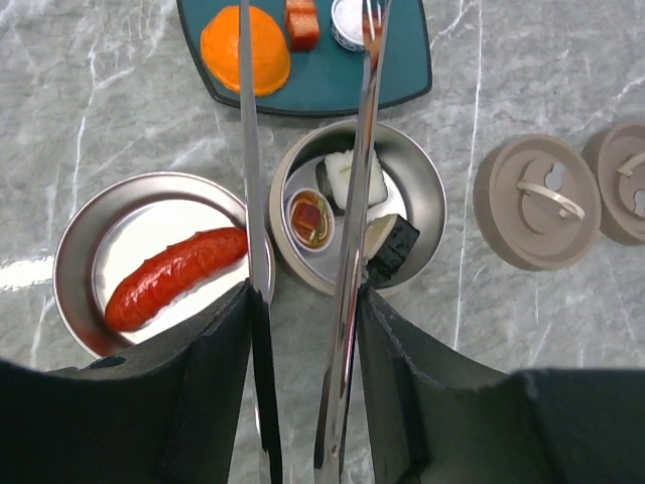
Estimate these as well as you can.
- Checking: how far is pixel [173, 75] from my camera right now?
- 10.9 in
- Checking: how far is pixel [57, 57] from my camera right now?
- 10.1 in
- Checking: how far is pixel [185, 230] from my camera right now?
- 10.2 in
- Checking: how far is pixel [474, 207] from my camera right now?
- 12.9 in
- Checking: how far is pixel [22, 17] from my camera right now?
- 10.0 in
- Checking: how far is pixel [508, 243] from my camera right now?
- 12.3 in
